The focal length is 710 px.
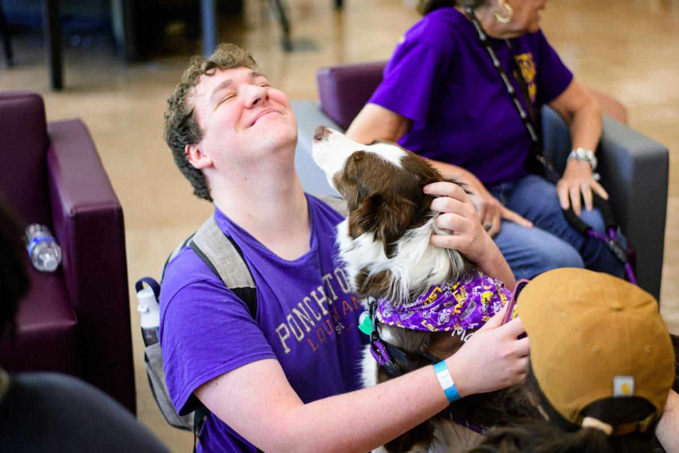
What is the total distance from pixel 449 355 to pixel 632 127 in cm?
381

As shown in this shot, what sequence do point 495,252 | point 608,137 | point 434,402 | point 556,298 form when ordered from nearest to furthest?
point 556,298
point 434,402
point 495,252
point 608,137

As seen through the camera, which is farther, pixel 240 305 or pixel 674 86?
pixel 674 86

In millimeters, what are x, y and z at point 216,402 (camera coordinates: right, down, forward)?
(-215, 306, 1240)

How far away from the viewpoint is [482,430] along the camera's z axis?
138 centimetres

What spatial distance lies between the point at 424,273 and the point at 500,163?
1.03 meters

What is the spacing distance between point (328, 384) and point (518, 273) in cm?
85

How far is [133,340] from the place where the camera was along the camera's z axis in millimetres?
2705

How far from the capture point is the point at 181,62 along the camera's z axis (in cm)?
608

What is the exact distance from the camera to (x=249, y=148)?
1440mm

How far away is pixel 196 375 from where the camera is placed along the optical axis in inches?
48.5

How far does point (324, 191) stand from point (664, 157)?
3.60 ft

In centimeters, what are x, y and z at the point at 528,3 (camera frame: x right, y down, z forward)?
(57, -67, 213)

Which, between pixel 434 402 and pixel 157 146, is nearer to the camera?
pixel 434 402

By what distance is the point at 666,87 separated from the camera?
5.47 meters

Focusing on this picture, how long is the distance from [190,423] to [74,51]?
223 inches

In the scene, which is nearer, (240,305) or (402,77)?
(240,305)

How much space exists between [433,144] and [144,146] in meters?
2.75

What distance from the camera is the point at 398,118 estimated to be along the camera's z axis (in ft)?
7.00

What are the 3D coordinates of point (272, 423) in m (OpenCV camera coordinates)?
(-0.11, 0.33, 1.20)

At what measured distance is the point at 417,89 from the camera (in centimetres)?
211

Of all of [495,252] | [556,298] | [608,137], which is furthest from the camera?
[608,137]

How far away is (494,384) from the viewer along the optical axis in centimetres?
114
